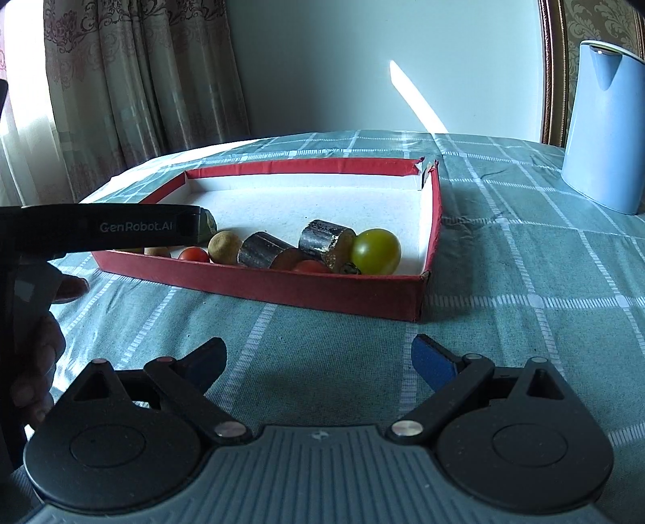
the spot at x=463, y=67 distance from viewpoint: 739 millimeters.
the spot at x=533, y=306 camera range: 161 millimeters.
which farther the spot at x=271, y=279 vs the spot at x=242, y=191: The spot at x=242, y=191.
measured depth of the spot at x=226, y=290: 204 millimeters.
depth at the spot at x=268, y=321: 186 millimeters.
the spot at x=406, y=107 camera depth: 931 millimeters.
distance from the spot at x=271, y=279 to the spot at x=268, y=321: 28 millimeters.
